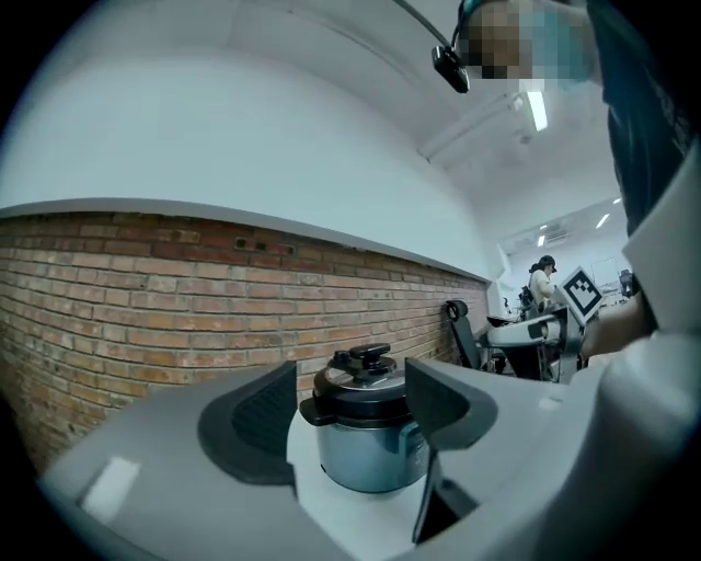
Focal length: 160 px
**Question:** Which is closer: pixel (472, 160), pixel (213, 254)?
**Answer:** pixel (213, 254)

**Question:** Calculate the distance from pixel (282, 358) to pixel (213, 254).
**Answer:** around 17.6 inches

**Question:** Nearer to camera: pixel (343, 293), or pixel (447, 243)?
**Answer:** pixel (343, 293)

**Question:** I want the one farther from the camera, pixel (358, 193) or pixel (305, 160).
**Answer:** pixel (358, 193)

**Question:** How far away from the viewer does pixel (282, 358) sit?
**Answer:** around 21.3 inches

